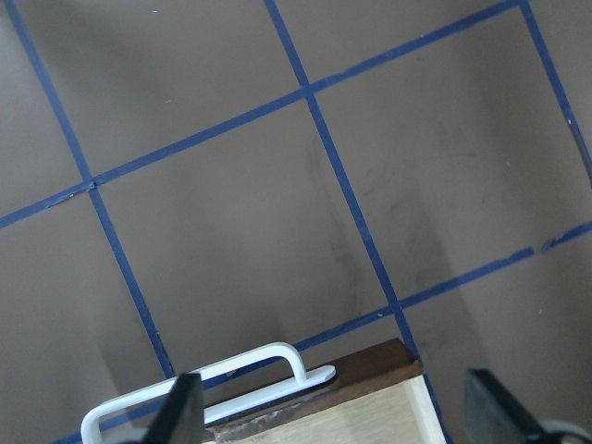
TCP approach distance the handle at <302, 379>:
137 mm
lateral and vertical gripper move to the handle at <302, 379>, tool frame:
left by 9 mm, down by 66 mm
